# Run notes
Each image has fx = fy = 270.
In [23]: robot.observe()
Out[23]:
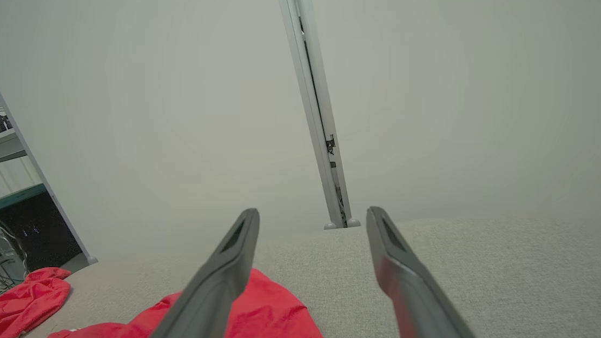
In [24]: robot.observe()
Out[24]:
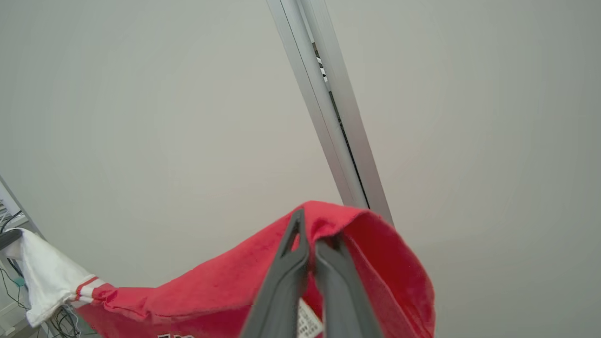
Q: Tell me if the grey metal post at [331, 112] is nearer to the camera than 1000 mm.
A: Yes
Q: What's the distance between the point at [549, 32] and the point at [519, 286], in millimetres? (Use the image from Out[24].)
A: Approximately 360 mm
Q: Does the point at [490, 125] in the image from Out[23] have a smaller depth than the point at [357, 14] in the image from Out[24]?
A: No
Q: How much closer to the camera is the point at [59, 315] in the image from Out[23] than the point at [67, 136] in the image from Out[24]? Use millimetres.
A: 131 mm
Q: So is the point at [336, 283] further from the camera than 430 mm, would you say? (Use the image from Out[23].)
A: No
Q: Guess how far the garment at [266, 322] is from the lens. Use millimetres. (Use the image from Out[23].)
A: Approximately 260 mm
